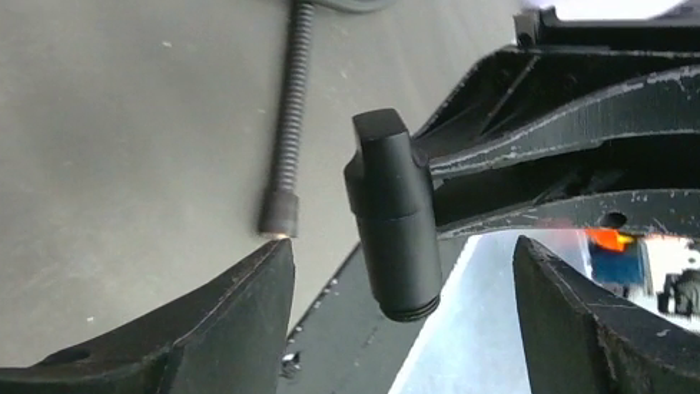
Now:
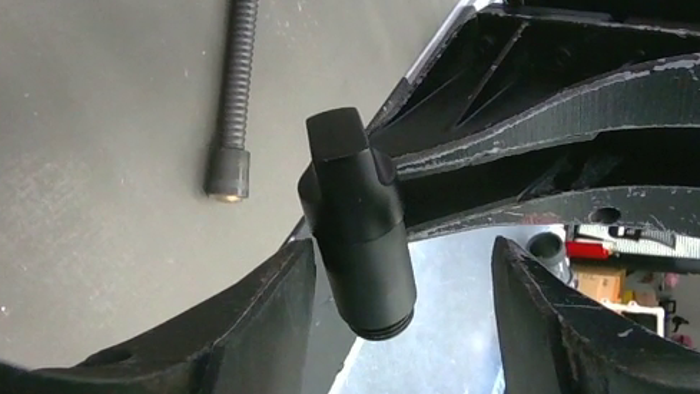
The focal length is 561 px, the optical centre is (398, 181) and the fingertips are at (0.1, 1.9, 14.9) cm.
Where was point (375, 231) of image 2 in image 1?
[408, 207]
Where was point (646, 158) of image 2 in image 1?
[647, 169]
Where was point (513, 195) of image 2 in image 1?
[529, 199]
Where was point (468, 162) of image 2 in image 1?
[489, 166]
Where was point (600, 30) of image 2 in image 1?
[601, 59]
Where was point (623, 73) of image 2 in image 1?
[621, 86]
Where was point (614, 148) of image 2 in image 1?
[618, 162]
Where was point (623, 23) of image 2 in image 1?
[620, 51]
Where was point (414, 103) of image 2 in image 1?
[442, 122]
